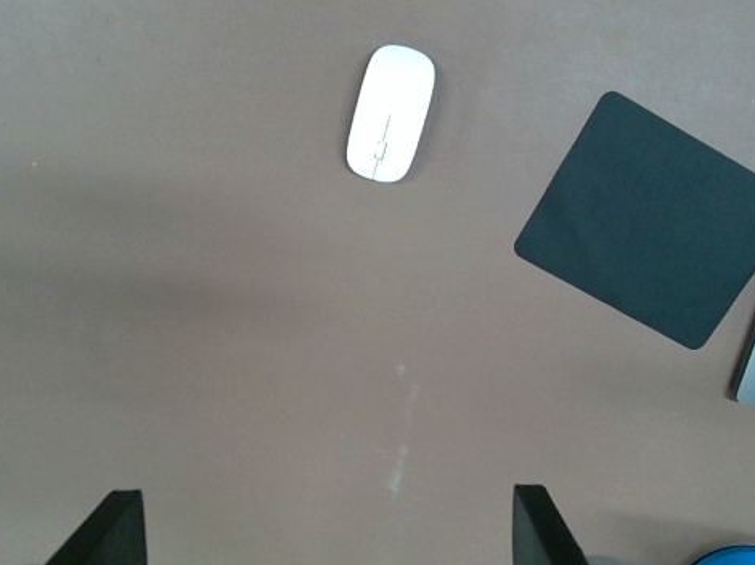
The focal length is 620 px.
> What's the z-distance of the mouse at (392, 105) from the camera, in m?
Approximately 0.52 metres
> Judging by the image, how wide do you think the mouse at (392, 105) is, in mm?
Approximately 56 millimetres
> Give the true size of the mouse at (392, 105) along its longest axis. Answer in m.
Approximately 0.11 metres
